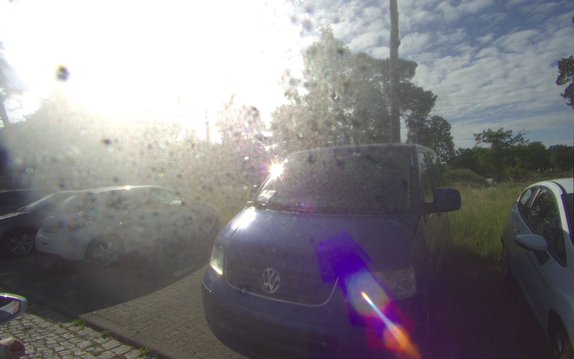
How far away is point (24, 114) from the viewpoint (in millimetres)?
21818

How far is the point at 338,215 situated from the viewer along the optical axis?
8.02 feet

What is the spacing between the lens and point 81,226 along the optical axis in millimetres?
5155

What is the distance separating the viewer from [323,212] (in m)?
2.53

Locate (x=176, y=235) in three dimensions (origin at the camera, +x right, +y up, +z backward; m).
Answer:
(-2.52, -1.10, -6.67)

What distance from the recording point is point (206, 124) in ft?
108

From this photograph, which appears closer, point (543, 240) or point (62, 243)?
point (543, 240)

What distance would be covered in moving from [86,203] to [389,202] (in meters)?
5.38

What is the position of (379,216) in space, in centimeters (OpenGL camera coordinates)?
(71, -23, -227)

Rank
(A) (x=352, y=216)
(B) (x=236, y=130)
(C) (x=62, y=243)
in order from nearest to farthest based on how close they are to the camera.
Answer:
(A) (x=352, y=216)
(C) (x=62, y=243)
(B) (x=236, y=130)

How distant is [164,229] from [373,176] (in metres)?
4.53

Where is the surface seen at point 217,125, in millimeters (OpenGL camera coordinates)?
(-15381, 12505, -64317)

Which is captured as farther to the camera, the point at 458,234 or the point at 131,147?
the point at 131,147

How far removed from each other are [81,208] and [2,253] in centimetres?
357

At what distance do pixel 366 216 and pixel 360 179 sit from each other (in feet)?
12.5

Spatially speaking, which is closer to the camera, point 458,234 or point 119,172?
point 458,234

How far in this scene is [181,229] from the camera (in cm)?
677

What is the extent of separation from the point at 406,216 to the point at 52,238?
232 inches

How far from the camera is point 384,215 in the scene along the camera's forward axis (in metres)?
2.31

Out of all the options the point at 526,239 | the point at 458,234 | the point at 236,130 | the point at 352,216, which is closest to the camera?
the point at 352,216

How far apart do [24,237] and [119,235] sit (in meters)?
2.85

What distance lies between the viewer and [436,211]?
2427 mm

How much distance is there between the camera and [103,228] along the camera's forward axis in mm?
5348
